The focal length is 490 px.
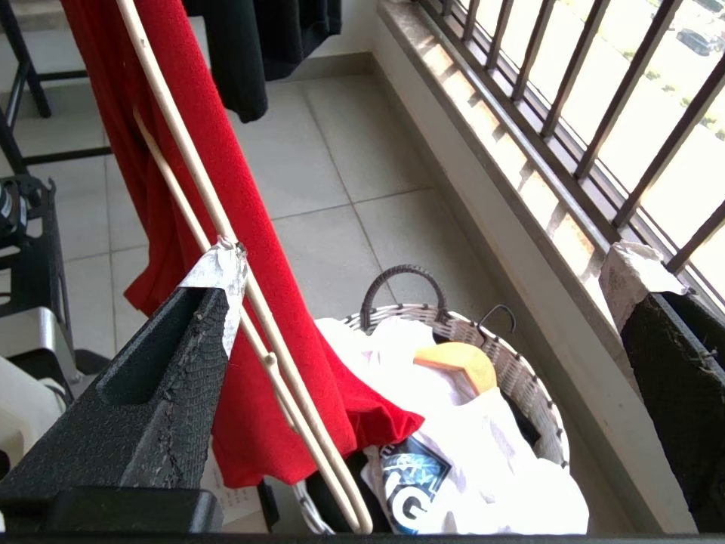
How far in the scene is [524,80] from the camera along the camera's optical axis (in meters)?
1.030

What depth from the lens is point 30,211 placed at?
2.080 ft

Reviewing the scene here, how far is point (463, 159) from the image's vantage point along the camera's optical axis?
1185 mm

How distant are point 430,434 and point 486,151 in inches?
26.51

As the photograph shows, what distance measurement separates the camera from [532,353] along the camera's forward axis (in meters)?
1.067

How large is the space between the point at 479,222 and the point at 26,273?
2.954 ft

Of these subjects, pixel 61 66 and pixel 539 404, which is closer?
pixel 539 404

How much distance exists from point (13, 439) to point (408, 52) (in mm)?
1227

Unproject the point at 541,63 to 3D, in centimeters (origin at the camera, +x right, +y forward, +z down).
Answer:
(37.9, 101.1, -44.1)

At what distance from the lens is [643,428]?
0.774 m

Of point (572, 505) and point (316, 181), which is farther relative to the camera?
point (316, 181)

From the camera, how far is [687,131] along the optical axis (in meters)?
0.684

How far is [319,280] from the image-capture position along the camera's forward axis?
3.852 ft

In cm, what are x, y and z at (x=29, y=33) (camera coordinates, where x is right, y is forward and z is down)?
(-91.3, 139.0, -65.6)

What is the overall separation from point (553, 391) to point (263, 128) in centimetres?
110.2

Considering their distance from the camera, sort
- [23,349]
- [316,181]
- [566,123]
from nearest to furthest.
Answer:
[23,349] < [566,123] < [316,181]

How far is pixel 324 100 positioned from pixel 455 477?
1.326 meters

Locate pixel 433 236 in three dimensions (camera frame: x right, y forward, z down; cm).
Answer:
(18.8, 127.2, -9.2)

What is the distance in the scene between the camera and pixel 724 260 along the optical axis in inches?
27.67

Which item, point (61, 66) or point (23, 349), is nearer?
point (23, 349)

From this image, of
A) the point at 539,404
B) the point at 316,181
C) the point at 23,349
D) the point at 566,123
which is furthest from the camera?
the point at 316,181

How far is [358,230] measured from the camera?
127.4 centimetres

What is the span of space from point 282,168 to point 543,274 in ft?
2.605
